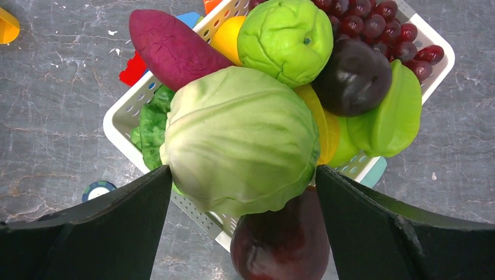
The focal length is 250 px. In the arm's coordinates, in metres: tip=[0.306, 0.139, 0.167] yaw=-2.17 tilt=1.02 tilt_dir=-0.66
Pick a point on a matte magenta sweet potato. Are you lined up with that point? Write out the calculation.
Matte magenta sweet potato: pixel (181, 58)
Spot straight below the gripper: (243, 169)
Offset right in the image ≈ -0.044 m
Offset up in the image ≈ 0.082 m
Image right, in the arm's axes = (cos(yaw), sin(yaw)) = (cos(-2.17), sin(-2.17)) = (-0.564, -0.826)
Image up, in the arm's axes = (-sin(yaw), cos(yaw)) = (0.826, -0.564)
Move = offset right × image right + offset up × image up = -0.044 × (-0.564, -0.826) + 0.082 × (0.826, -0.564) = (0.093, -0.010) m
New position = tip + move = (0.306, 0.139) + (0.093, -0.010) = (0.399, 0.129) m
Distance to move = √(0.093² + (-0.010)²) = 0.094 m
Lined up (within 0.02 m)? 0.094 ≥ 0.02, so no
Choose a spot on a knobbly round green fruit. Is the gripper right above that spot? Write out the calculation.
Knobbly round green fruit: pixel (286, 37)
Spot straight below the gripper: (243, 169)
Offset right in the image ≈ 0.027 m
Offset up in the image ≈ 0.083 m
Image right, in the arm's axes = (cos(yaw), sin(yaw)) = (cos(-2.17), sin(-2.17)) = (-0.564, -0.826)
Image up, in the arm's axes = (-sin(yaw), cos(yaw)) = (0.826, -0.564)
Move = offset right × image right + offset up × image up = 0.027 × (-0.564, -0.826) + 0.083 × (0.826, -0.564) = (0.053, -0.069) m
New position = tip + move = (0.306, 0.139) + (0.053, -0.069) = (0.359, 0.070) m
Distance to move = √(0.053² + (-0.069)²) = 0.087 m
Lined up (within 0.02 m)? 0.087 ≥ 0.02, so no
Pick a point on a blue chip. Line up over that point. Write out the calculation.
Blue chip: pixel (100, 186)
Spot straight below the gripper: (243, 169)
Offset right in the image ≈ -0.152 m
Offset up in the image ≈ -0.019 m
Image right, in the arm's axes = (cos(yaw), sin(yaw)) = (cos(-2.17), sin(-2.17)) = (-0.564, -0.826)
Image up, in the arm's axes = (-sin(yaw), cos(yaw)) = (0.826, -0.564)
Move = offset right × image right + offset up × image up = -0.152 × (-0.564, -0.826) + (-0.019) × (0.826, -0.564) = (0.070, 0.136) m
New position = tip + move = (0.306, 0.139) + (0.070, 0.136) = (0.376, 0.275) m
Distance to move = √(0.070² + 0.136²) = 0.153 m
Lined up before moving (within 0.02 m)? 0.153 ≥ 0.02, so no
